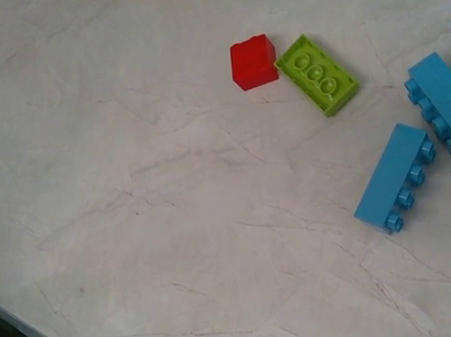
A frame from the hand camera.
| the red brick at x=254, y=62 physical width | 3.6 cm |
